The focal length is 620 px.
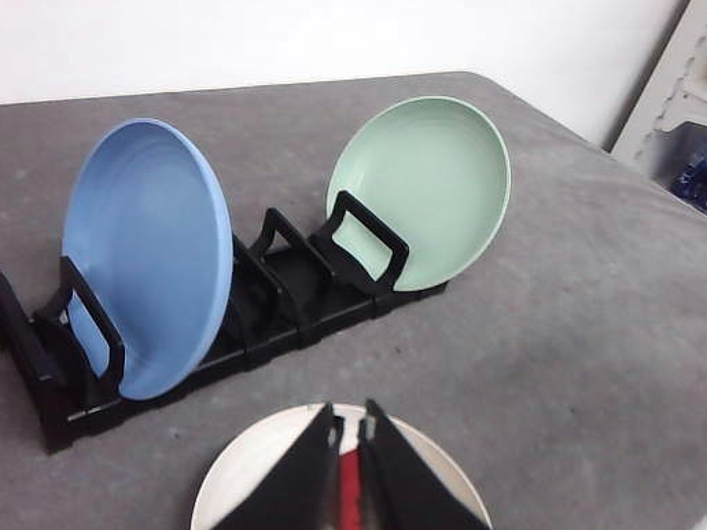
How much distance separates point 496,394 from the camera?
1.853 feet

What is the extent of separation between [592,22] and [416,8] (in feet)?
1.716

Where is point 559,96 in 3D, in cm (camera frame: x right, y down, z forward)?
(47.9, -39.1, 146.3)

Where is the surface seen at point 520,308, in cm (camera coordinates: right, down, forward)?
(18.0, 4.6, 67.0)

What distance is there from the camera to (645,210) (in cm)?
91.0

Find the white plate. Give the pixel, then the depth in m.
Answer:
(242, 471), 0.433 m

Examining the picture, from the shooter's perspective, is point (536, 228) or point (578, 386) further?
point (536, 228)

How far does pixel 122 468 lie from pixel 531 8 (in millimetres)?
1126

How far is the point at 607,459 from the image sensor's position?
1.761 ft

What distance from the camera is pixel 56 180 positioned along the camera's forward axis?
66.3 centimetres

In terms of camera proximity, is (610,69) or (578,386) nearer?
(578,386)

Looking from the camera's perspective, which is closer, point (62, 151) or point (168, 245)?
point (168, 245)

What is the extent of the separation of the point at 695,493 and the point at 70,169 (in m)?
0.684

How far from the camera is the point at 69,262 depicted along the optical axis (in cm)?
46.5

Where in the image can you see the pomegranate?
(348,529)

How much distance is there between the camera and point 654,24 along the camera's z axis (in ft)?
4.926

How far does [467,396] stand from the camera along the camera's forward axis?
0.556 m

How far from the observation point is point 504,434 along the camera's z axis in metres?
0.532

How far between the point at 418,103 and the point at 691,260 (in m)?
0.456
